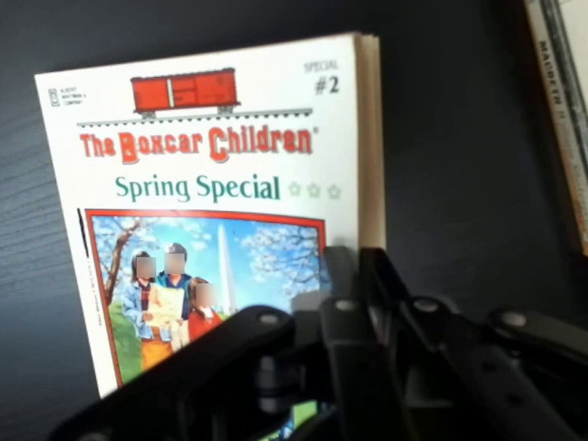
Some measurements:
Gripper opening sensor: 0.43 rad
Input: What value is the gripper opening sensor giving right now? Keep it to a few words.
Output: 0.43 rad
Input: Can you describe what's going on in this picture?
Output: A paperback copy of The Boxcar Children Spring Special lies on a dark surface, its cover showing a red boxcar and an illustrated group outdoors near a tall white monument. Black gripper parts reach in from the bottom and cover part of the book. The edge of another book is visible at the right.
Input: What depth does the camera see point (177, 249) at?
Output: 189mm
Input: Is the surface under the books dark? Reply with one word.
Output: Yes
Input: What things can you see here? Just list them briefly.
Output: Paperback book, edge of another book, black gripper, dark surface
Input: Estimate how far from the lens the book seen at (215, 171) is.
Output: 176mm
